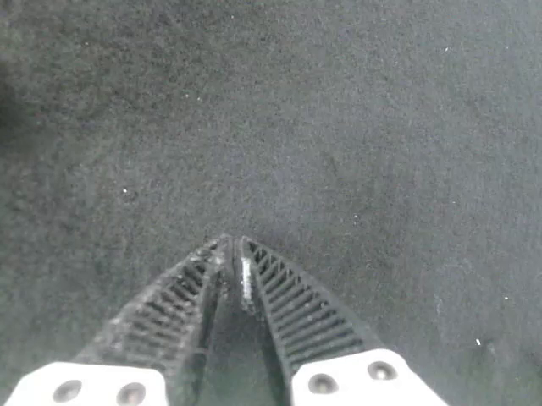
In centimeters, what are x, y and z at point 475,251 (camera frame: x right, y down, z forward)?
(10.8, 2.8, 20.0)

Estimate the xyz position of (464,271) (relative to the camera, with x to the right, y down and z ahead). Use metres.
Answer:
(0.100, 0.038, 0.196)

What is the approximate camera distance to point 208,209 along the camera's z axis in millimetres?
159

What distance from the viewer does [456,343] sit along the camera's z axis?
0.187m

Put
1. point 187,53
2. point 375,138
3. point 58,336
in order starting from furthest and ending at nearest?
point 375,138, point 187,53, point 58,336

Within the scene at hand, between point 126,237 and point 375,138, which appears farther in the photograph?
point 375,138

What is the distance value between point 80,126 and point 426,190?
162 mm

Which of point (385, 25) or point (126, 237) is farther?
point (385, 25)

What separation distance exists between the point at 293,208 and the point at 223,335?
0.201 feet

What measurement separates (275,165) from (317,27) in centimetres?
7.5

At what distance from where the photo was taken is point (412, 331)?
18.0cm

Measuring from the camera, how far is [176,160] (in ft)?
0.518

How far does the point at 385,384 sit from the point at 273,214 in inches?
3.85

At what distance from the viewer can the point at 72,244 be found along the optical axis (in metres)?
0.141

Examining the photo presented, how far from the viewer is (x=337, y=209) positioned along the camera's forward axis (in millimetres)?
178

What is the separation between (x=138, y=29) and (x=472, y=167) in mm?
180

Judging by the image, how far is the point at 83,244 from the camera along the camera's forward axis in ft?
0.465

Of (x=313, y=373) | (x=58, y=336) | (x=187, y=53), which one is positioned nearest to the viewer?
(x=313, y=373)

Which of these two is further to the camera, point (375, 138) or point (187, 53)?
point (375, 138)

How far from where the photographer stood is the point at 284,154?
17.4 centimetres

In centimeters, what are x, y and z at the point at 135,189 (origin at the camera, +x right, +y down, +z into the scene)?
(-5.1, -0.3, 15.1)

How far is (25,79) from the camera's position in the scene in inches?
5.69

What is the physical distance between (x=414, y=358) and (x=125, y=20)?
196mm
